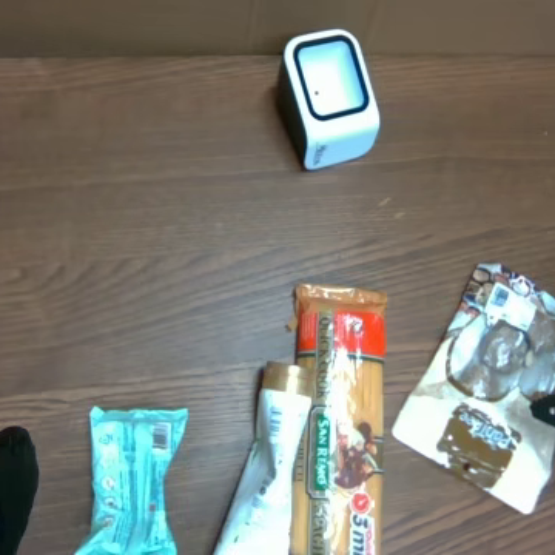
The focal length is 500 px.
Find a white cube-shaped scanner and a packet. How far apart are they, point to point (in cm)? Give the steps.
White cube-shaped scanner: pixel (327, 105), depth ≈ 53.0 cm
Packet: pixel (136, 437), depth ≈ 43.3 cm
Offset across the image ≈ 36.5 cm
Depth offset = 53.0 − 43.3 = 9.7 cm
Distance = √(offset across the image² + depth offset²) = √(36.5² + 9.7²) = 37.8 cm
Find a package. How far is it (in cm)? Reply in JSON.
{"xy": [515, 347], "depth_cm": 55.0}
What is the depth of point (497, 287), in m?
0.57
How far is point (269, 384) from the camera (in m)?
0.45
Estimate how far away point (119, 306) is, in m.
0.50
